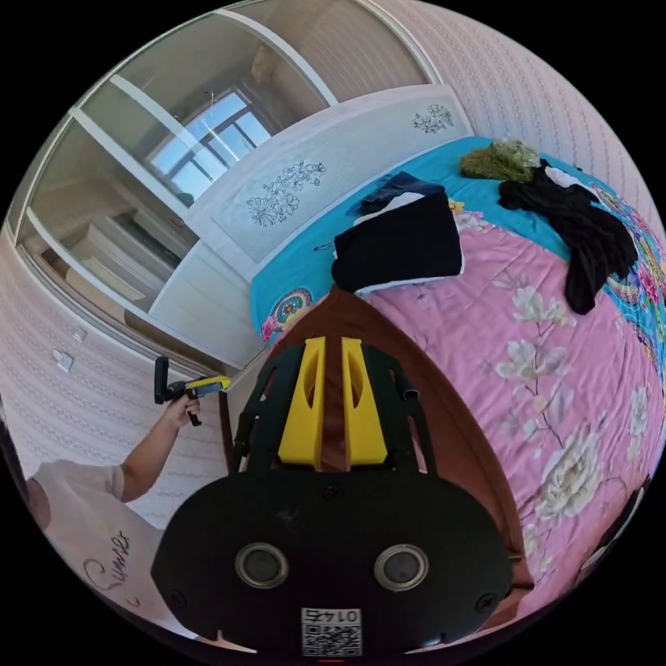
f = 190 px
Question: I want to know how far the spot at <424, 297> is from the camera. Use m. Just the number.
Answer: 0.376

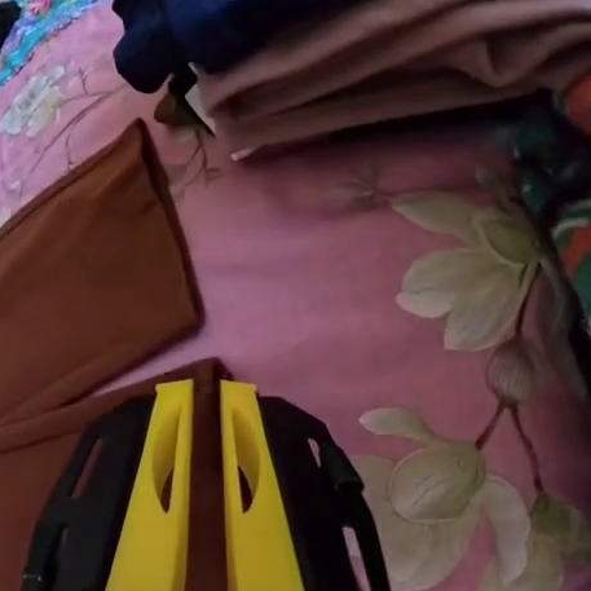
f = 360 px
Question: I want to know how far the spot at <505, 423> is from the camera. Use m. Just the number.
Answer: 0.140

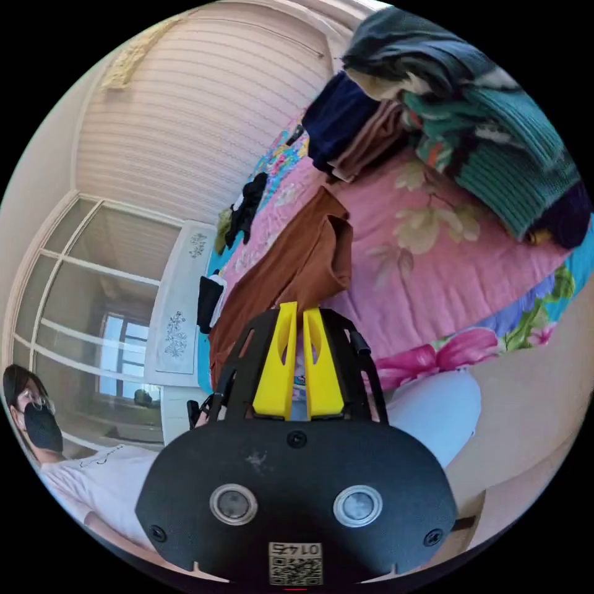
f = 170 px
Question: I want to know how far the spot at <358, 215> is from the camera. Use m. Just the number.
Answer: 0.277

